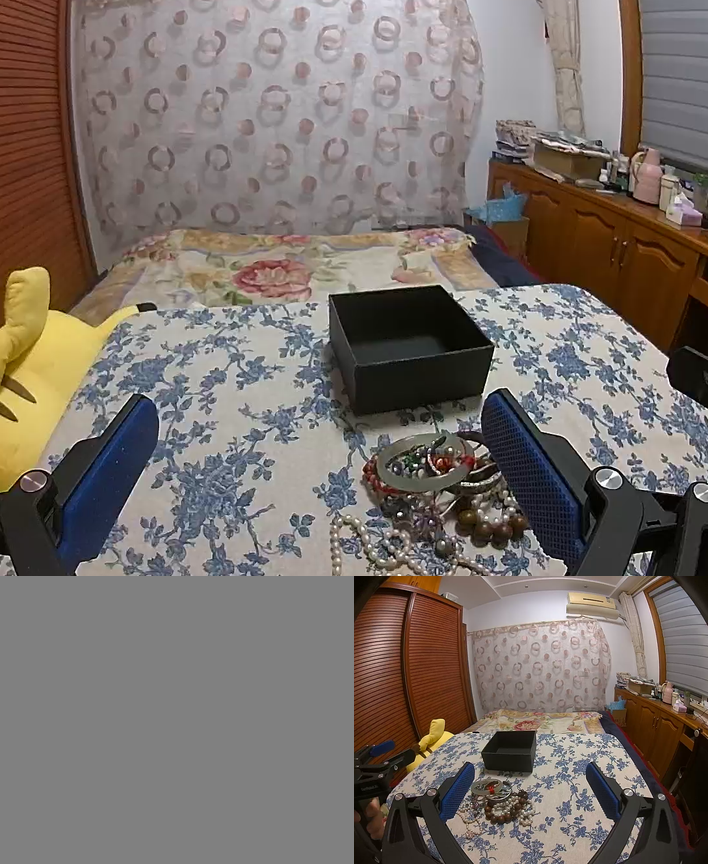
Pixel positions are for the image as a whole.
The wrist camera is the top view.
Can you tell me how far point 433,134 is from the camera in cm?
217.1

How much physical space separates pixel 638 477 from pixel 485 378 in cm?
17.7

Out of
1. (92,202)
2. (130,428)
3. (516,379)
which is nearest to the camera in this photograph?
(130,428)

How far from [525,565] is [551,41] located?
2525 mm

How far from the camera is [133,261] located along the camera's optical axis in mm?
1256

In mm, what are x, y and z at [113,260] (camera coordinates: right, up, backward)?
(-1457, 166, -2116)

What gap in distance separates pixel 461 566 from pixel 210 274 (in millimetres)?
1198

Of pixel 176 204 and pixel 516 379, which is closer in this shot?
pixel 516 379

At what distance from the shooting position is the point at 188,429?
309 millimetres

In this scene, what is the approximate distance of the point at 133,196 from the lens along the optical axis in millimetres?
1993

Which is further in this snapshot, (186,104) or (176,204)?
(176,204)

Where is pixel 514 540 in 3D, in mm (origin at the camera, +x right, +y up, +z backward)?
(114, -172, -220)

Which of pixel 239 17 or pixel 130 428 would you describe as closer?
pixel 130 428

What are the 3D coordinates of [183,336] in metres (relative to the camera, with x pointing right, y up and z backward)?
(-0.200, -0.058, -0.440)

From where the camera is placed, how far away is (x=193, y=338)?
1.437ft

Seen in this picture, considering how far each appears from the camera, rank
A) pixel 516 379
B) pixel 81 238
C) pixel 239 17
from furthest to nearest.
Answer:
pixel 239 17 → pixel 81 238 → pixel 516 379

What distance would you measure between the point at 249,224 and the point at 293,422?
202.0 centimetres

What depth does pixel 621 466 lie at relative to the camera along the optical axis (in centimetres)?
26.3

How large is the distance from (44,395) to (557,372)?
0.698 m

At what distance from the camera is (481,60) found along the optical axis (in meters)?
2.030

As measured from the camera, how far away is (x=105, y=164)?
1.875 m

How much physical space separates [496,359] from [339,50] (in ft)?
6.653

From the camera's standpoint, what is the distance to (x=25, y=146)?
759 mm
